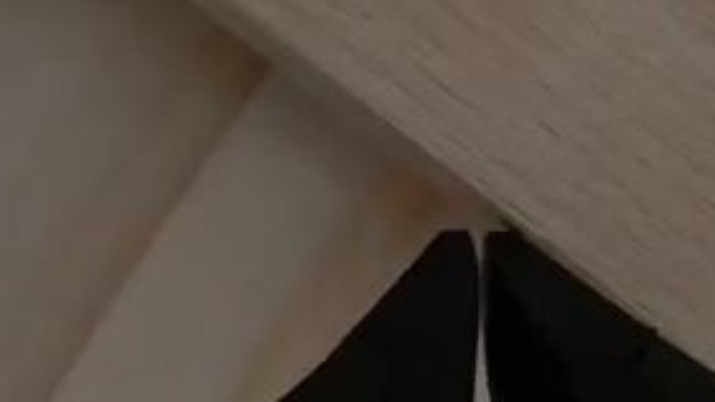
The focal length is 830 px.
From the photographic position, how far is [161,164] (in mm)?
131

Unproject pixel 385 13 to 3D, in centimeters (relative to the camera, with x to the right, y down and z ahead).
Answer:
(0.4, -2.6, 11.4)

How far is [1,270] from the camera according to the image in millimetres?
125

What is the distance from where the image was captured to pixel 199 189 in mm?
133

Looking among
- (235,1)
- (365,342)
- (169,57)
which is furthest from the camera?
(169,57)

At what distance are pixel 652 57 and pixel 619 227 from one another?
0.027 meters

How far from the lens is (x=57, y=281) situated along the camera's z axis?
0.418 feet

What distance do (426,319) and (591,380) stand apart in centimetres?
1.7

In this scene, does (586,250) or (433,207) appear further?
(433,207)

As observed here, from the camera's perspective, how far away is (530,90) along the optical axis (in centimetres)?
11.9

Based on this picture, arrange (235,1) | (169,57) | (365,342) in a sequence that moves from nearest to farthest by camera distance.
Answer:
(365,342) → (235,1) → (169,57)

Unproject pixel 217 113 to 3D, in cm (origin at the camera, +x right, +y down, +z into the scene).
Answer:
(-2.2, -1.4, 13.3)

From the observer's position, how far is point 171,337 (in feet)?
0.435

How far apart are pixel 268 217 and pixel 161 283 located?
0.019 metres

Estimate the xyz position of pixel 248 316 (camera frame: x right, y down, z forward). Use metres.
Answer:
(-0.017, 0.018, 0.136)

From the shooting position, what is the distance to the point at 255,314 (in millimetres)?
136

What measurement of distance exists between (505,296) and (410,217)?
0.055 meters

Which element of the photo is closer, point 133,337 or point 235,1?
point 235,1

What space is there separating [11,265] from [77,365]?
0.018 m

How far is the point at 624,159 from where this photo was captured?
0.122 meters

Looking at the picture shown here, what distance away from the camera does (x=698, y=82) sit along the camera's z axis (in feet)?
0.407

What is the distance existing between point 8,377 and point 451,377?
0.083m
